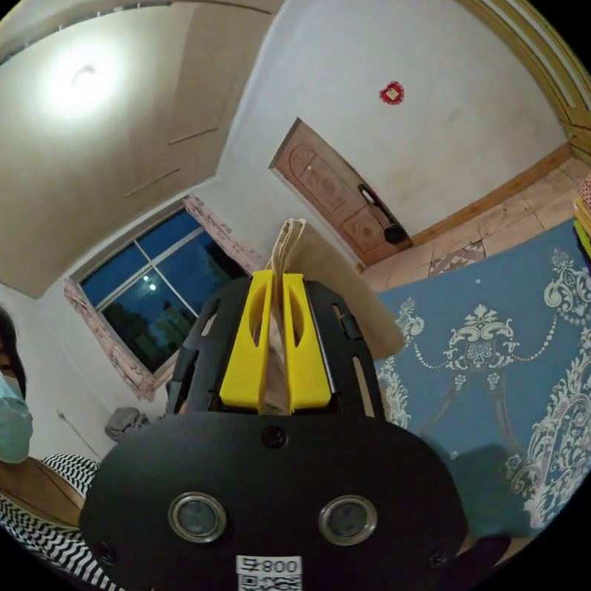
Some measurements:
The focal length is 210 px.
1. If you measured straight from pixel (154, 136) to pixel (434, 331) with a ruler, what would you get in m? Answer in a sentence.
My estimate is 3.61 m.
2. If you measured straight from pixel (385, 167) to pixel (184, 177) with a ruler, what would you get in m? Answer in a sentence.
My estimate is 3.43 m.
3. If you measured straight from pixel (139, 150) to pixel (159, 216) with a ruler, what would you get in m? Answer in a sentence.
My estimate is 1.54 m.
4. Compute the depth of pixel (184, 177) in camera coordinates. In m, please. Tell me briefly.
Around 3.18 m.
5. Relative to the camera, is pixel (154, 136) nearer than pixel (171, 142)?
yes
6. How far from the camera would you say pixel (159, 216) is in m? Answer in a sentence.
I'd say 3.29 m.
7. I'm trying to figure out if pixel (139, 150) or pixel (434, 331) is closer to the camera. Which? Answer in a sentence.
That's pixel (434, 331).
8. Camera-to-pixel (385, 167) range in m? Answer in a sentence.
Pixel (385, 167) sits about 2.29 m away.
